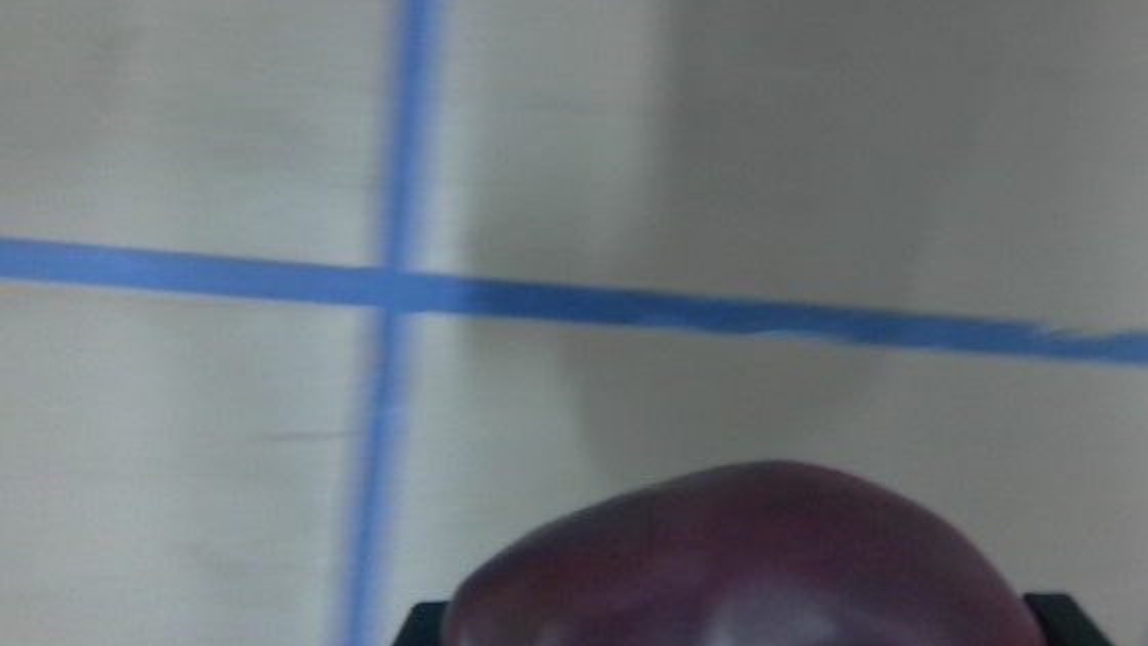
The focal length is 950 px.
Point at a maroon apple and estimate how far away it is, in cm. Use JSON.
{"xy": [767, 614], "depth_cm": 13.1}
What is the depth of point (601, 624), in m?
0.13
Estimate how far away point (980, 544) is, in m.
0.28
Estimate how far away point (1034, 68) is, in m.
0.25
